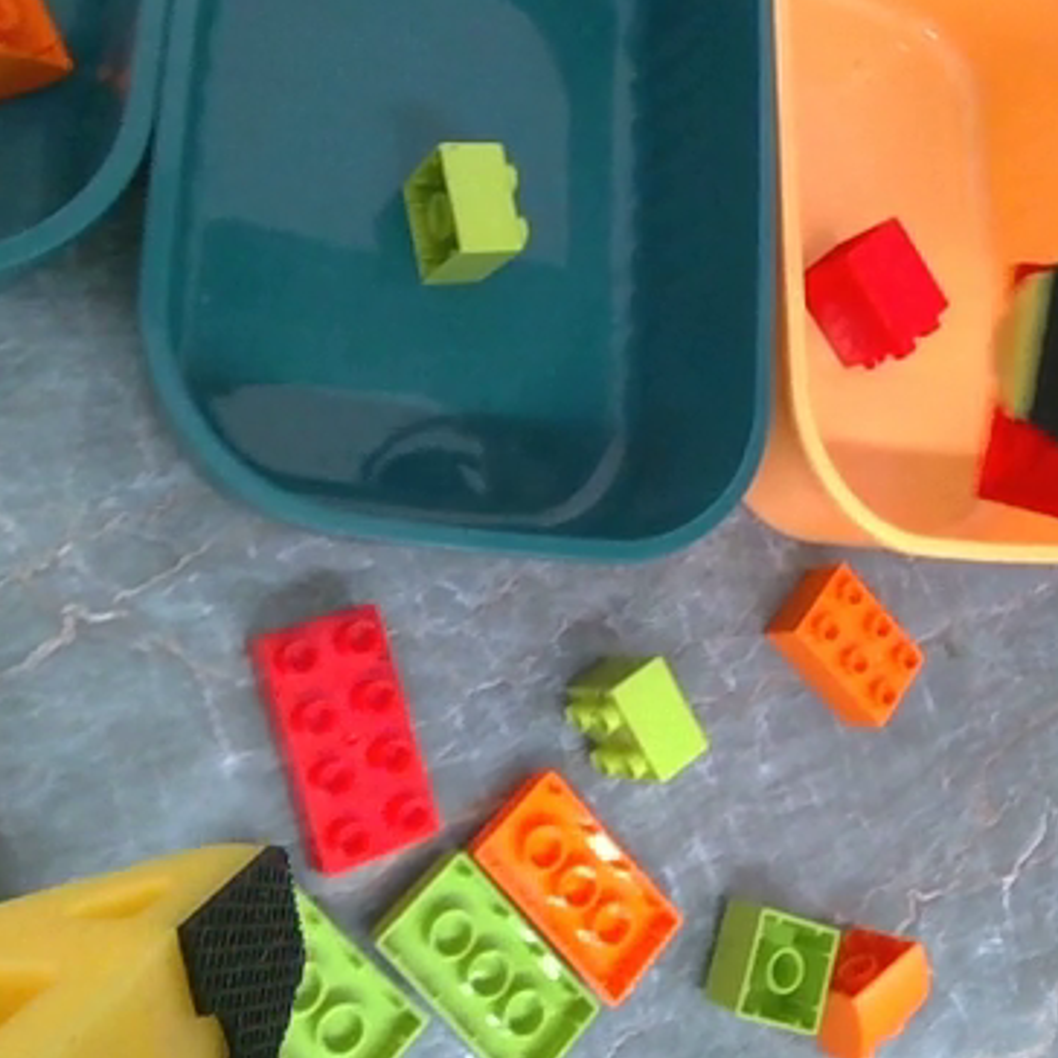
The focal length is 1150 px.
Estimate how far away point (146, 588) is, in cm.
29.1
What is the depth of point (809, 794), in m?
0.390
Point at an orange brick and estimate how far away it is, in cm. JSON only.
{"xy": [556, 861], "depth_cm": 32.4}
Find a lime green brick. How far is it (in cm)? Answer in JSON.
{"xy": [777, 957], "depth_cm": 35.4}
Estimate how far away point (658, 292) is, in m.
0.366
